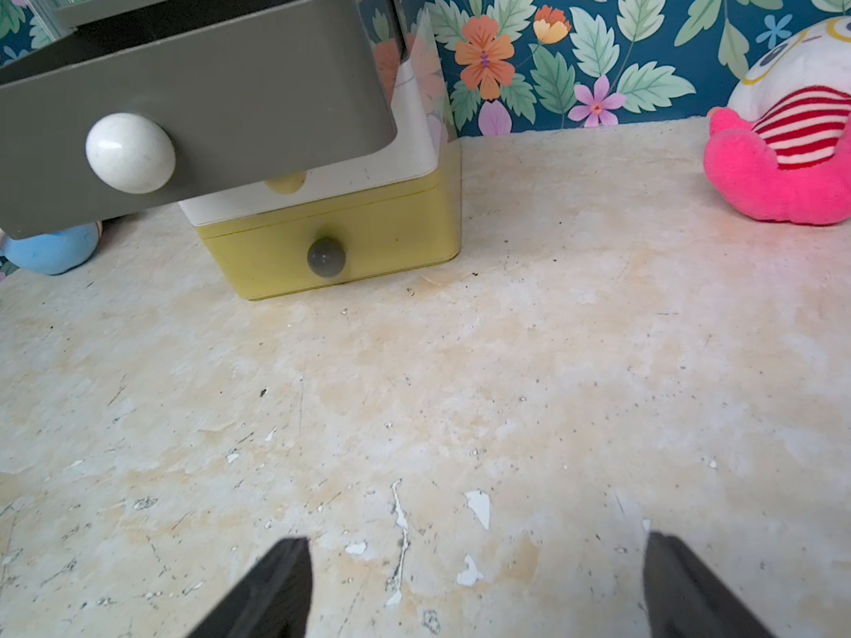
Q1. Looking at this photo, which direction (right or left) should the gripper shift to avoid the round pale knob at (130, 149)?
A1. right

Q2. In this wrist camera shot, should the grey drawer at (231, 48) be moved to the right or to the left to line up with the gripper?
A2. right

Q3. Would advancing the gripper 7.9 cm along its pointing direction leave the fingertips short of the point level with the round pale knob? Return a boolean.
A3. true

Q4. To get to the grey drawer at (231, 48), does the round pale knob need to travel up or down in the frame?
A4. up

